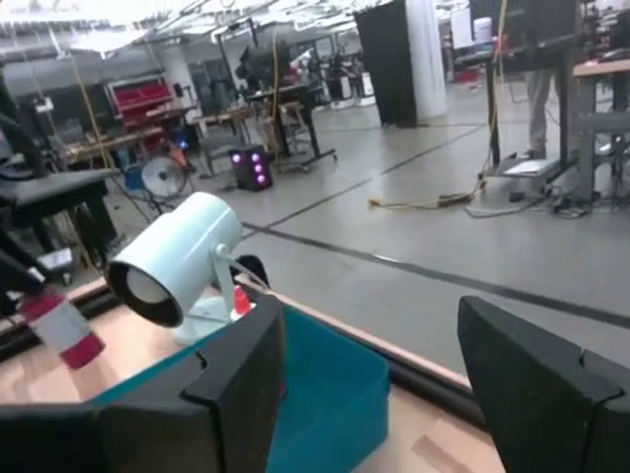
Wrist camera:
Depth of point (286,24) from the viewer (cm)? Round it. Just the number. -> 521
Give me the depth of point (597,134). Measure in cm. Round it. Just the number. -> 262
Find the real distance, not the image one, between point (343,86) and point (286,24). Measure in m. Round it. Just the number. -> 1.06
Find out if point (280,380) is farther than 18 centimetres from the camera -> No
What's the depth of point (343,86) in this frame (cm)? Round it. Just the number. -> 572
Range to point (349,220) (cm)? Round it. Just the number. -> 332
